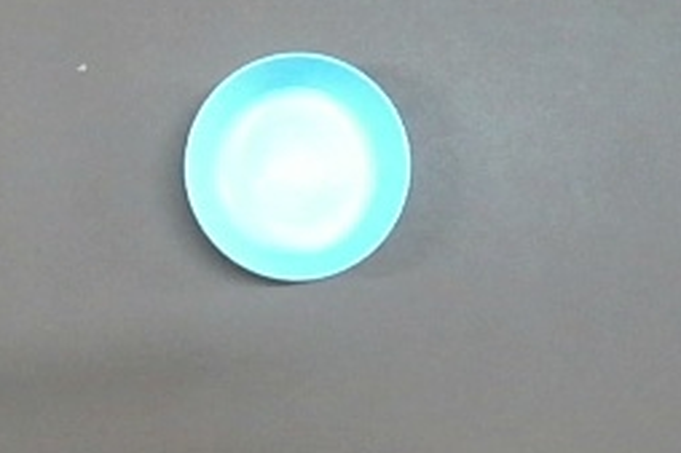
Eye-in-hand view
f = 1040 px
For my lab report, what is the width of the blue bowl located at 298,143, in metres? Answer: About 0.123 m.
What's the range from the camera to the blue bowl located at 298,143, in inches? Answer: About 23.1 in.
